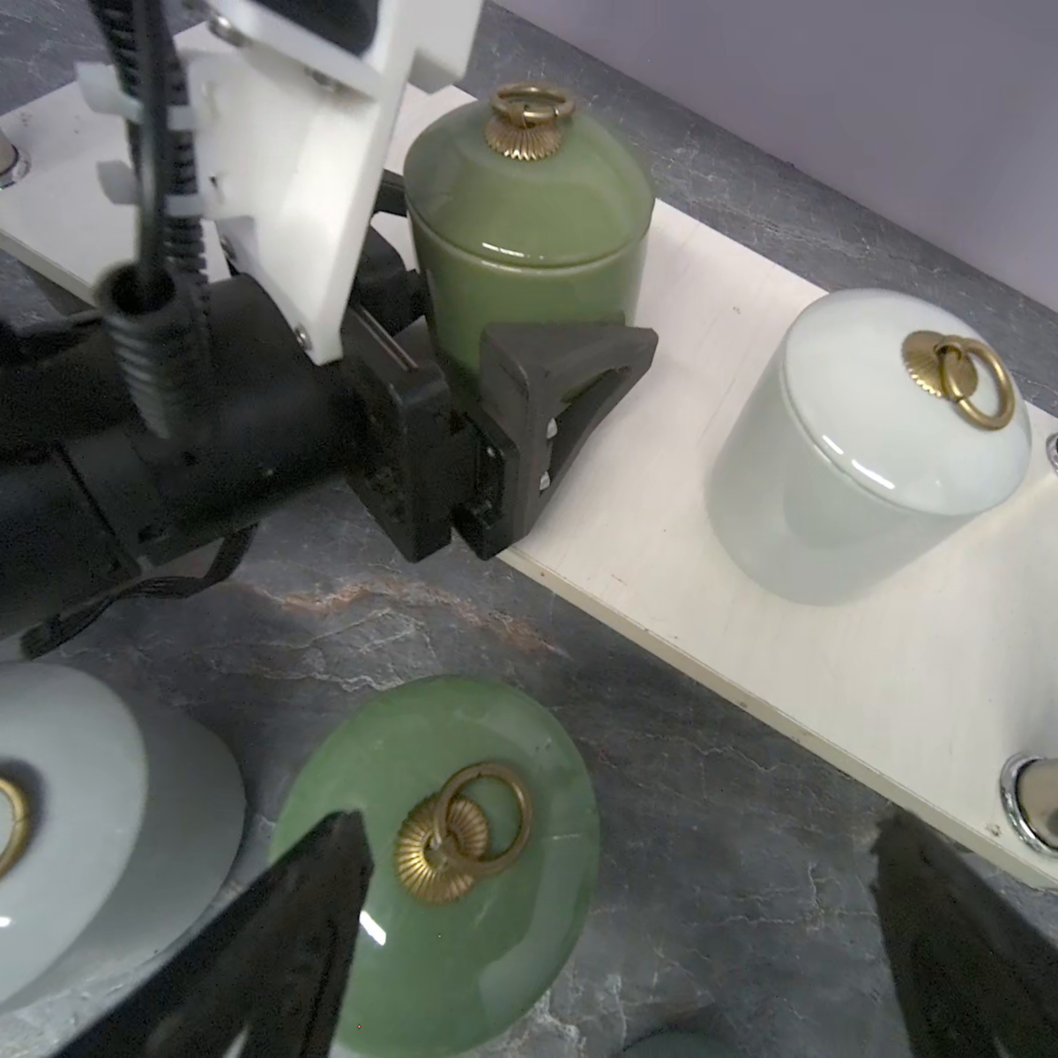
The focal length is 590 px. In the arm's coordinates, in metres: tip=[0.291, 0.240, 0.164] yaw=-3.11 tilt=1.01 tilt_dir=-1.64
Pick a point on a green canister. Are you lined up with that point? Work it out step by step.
Green canister: pixel (528, 228)
Going straight down, the gripper lands at: (574, 866)
Error right in the image ≈ -0.026 m
Error up in the image ≈ 0.132 m
Image right, in the arm's axes = (cos(yaw), sin(yaw)) = (cos(-3.11), sin(-3.11)) = (-1.000, -0.032)
Image up, in the arm's axes = (-sin(yaw), cos(yaw)) = (0.032, -1.000)
Move = error right × image right + error up × image up = -0.026 × (-1.000, -0.032) + 0.132 × (0.032, -1.000) = (0.030, -0.131) m
New position = tip + move = (0.291, 0.240) + (0.030, -0.131) = (0.321, 0.109) m
Distance to move = √(0.030² + (-0.131)²) = 0.134 m
Lined up (within 0.02 m)? 0.134 ≥ 0.02, so no
